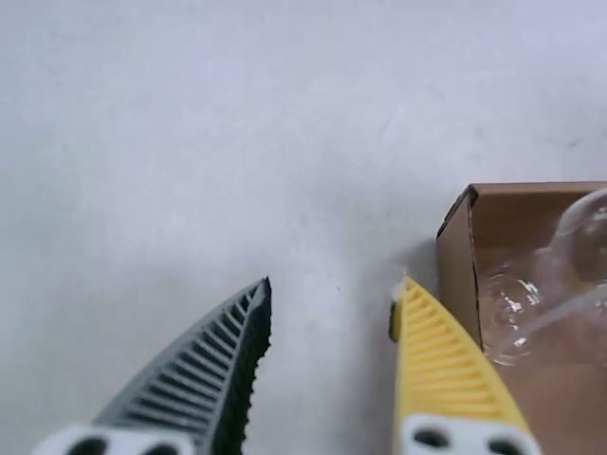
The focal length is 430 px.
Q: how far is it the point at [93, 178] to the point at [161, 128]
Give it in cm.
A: 4.2
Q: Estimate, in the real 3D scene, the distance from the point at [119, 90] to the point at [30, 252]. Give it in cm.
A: 9.5
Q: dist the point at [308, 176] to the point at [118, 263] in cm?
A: 10.0
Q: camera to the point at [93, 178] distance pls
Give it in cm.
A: 21.7
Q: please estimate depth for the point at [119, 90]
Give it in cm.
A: 23.3
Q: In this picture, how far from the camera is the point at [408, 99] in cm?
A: 22.8
